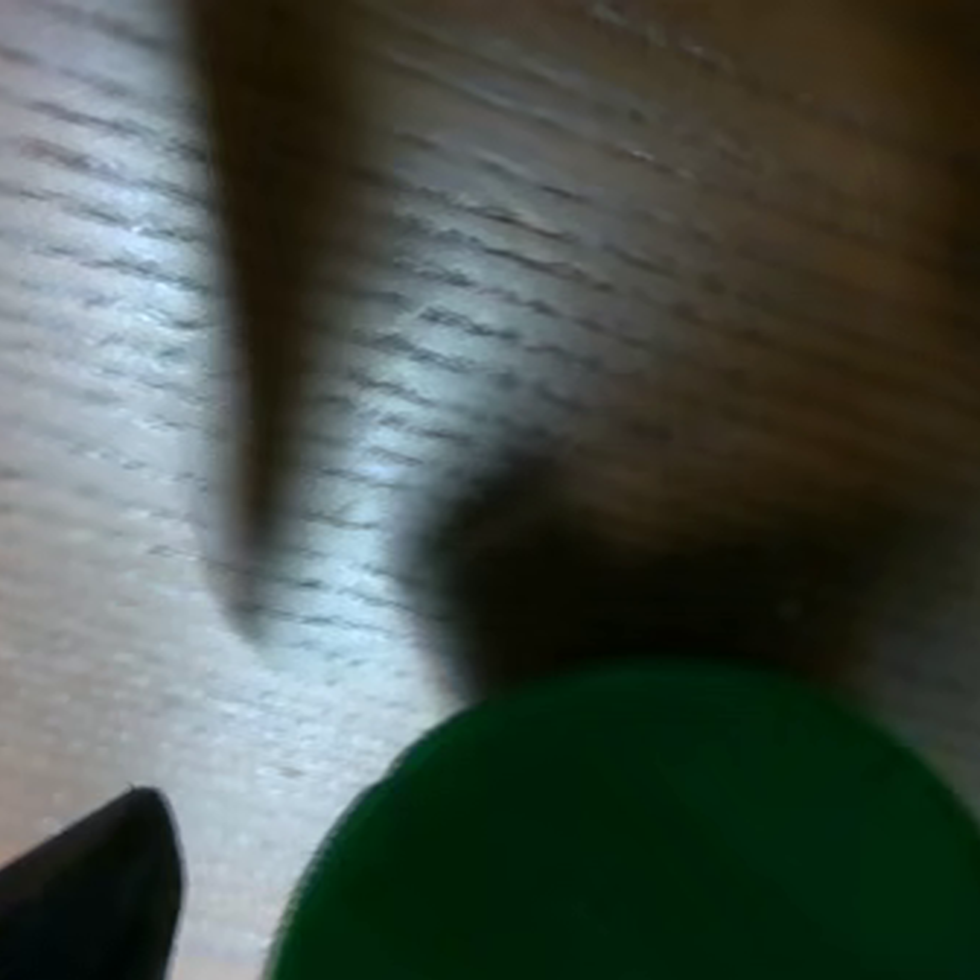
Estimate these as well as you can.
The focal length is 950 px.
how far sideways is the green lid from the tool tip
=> Right 7 millimetres.
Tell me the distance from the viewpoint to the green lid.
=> 78 millimetres.
